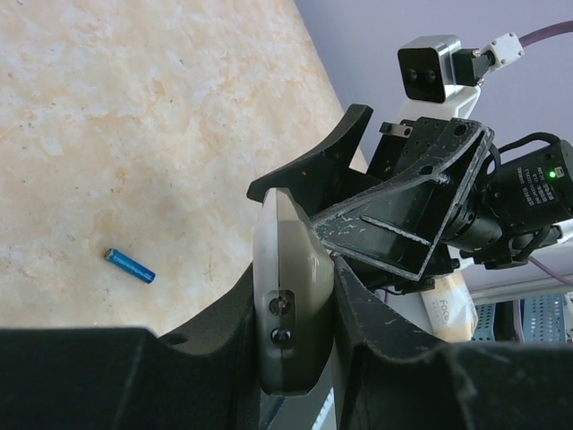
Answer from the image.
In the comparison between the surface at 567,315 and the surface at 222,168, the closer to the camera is the surface at 222,168.
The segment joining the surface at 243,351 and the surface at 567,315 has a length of 1.077 m.
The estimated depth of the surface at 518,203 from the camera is 0.275 m.
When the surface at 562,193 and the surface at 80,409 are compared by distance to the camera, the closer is the surface at 80,409.
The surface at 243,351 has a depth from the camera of 0.065 m.
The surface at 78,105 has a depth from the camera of 0.324 m.
